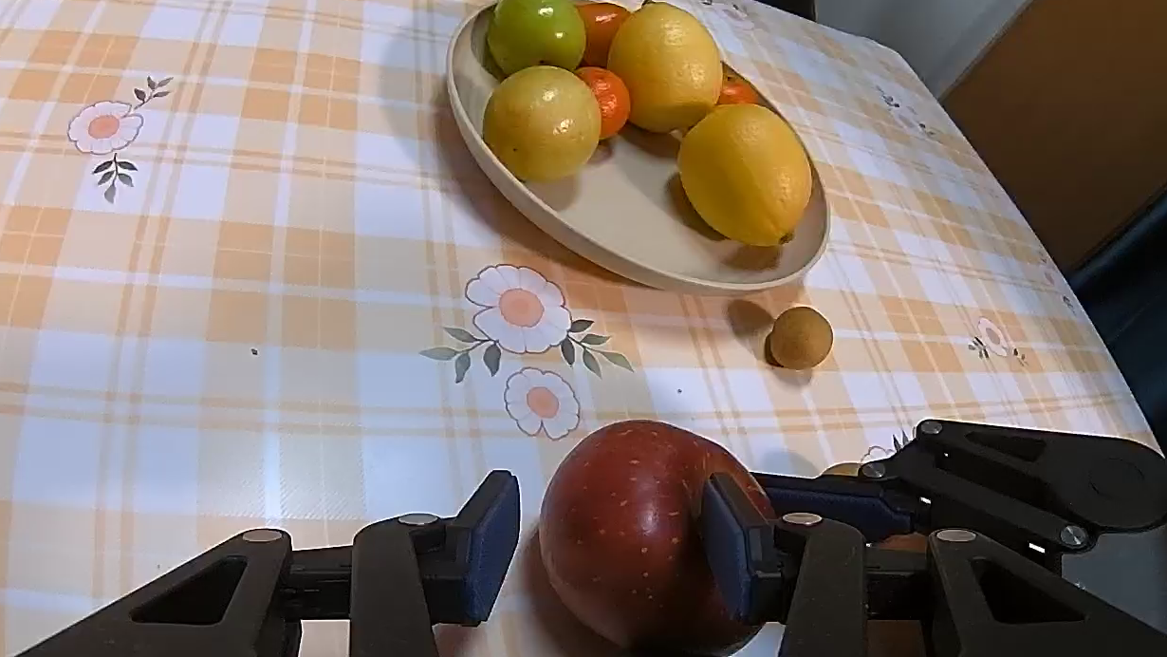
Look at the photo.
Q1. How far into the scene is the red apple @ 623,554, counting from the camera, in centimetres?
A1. Approx. 14.3 centimetres.

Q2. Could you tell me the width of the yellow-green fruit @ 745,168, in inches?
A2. Approx. 2.4 inches.

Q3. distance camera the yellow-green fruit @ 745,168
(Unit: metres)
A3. Approx. 0.289 metres.

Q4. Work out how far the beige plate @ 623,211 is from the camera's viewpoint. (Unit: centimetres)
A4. Approx. 30.0 centimetres.

